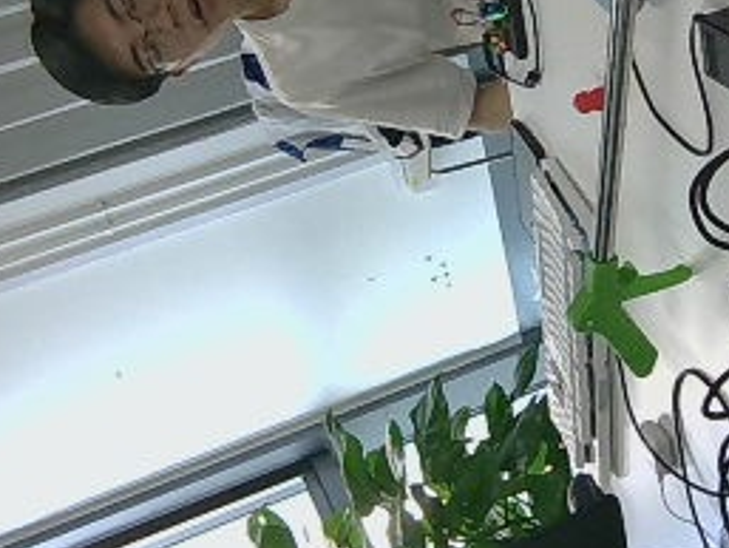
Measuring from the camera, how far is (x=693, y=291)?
1.133 meters

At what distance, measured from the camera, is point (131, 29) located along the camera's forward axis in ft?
4.898

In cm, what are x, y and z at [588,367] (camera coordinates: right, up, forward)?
(24.4, -10.3, 143.0)

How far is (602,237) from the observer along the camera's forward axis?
104.0 centimetres

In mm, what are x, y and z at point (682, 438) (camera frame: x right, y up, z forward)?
(313, -164, 1289)

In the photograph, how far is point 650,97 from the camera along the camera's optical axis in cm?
106.8

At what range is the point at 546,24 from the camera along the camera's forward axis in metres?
1.242

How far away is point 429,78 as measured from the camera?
5.724 feet

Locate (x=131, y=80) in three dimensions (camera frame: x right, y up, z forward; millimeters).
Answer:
(-261, 219, 1526)

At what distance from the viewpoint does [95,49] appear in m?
1.492

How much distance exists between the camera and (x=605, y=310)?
1.091 meters

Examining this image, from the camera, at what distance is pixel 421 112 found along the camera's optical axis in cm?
177.1
